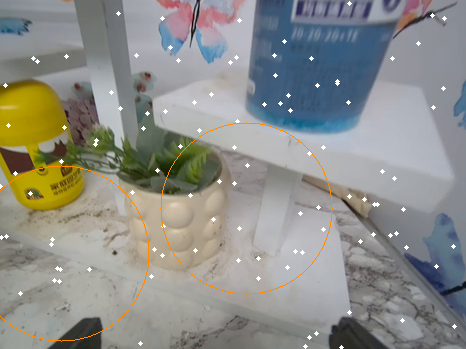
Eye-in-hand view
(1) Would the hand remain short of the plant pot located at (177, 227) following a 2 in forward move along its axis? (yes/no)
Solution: Yes.
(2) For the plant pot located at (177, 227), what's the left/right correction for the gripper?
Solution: Left 1.1 in.
